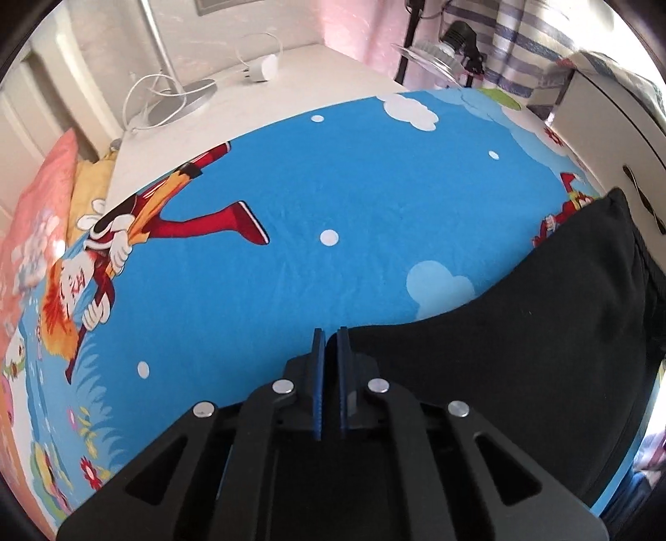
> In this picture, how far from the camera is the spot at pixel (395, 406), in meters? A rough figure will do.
0.07
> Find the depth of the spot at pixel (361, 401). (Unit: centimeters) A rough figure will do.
7
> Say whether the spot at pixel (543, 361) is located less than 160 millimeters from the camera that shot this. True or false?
true
